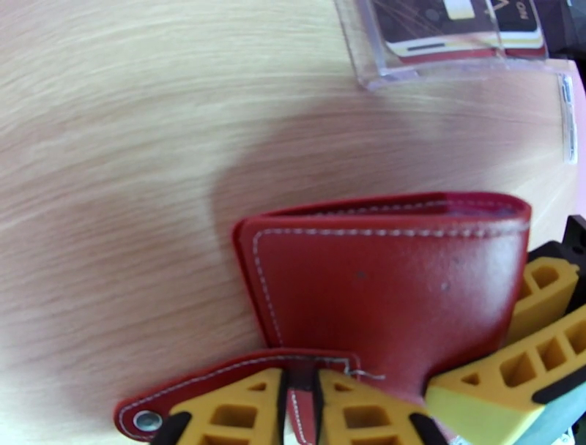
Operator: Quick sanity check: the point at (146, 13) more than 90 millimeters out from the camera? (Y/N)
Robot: N
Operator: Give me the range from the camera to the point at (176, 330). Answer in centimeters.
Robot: Around 7.9 centimeters
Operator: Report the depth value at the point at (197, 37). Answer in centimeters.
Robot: Around 6.4 centimeters
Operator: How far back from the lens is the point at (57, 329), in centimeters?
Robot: Around 6.1 centimeters
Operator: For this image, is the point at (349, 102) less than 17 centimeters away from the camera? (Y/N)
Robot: Y
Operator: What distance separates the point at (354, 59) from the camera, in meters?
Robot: Around 0.087 meters
